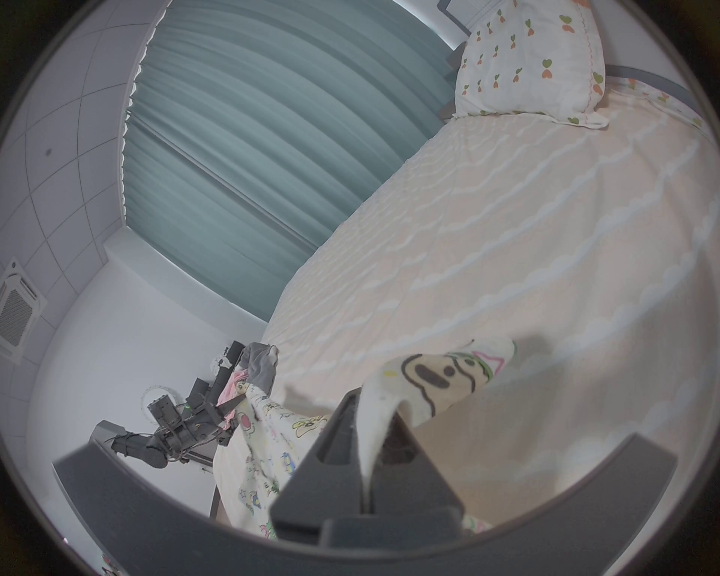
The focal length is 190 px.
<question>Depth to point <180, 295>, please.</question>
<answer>193.7 cm</answer>
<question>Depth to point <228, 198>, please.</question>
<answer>135.1 cm</answer>
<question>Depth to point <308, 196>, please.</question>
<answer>131.7 cm</answer>
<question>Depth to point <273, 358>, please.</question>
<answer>66.9 cm</answer>
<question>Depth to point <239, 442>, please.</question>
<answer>53.4 cm</answer>
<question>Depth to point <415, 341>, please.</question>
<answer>23.2 cm</answer>
